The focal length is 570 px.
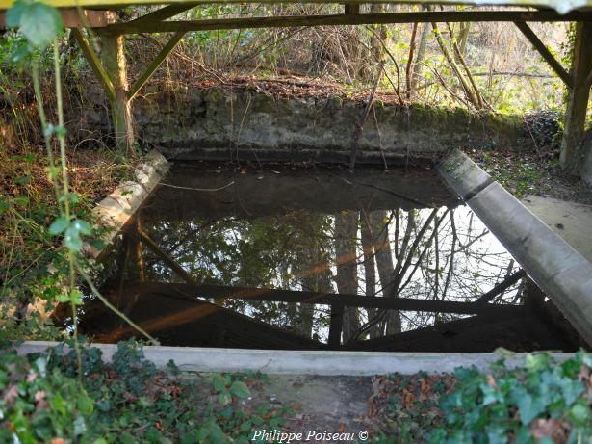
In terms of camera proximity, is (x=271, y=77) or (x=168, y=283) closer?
(x=168, y=283)

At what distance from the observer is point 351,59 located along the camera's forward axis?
12.2m

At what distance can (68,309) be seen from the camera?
510 centimetres

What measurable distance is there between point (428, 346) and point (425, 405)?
5.94 feet

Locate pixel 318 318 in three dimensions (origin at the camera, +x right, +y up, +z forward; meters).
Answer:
(0.21, -0.90, 5.30)

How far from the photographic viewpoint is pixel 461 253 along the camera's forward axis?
6950mm

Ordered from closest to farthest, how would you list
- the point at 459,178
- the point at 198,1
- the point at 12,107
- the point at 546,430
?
1. the point at 546,430
2. the point at 198,1
3. the point at 12,107
4. the point at 459,178

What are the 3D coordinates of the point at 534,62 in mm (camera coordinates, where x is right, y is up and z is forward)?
(6206, 4154, 14636)

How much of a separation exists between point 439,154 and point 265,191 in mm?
3612

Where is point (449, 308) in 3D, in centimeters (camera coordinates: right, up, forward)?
(152, -86, 561)

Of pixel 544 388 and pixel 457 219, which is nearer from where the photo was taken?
pixel 544 388

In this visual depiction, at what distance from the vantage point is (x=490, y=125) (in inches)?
409

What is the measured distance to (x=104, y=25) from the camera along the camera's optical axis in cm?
802

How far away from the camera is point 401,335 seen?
16.5 ft

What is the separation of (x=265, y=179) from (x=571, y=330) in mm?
5626

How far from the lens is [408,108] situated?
408 inches

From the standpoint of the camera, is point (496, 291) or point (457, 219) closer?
point (496, 291)

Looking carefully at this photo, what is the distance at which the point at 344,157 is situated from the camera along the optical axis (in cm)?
1060

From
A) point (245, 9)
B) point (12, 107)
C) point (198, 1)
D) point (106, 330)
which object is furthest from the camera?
point (245, 9)

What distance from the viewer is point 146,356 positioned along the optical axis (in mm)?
3501

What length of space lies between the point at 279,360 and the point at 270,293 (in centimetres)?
213

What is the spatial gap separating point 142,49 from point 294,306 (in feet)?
21.5

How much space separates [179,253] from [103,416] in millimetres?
3906
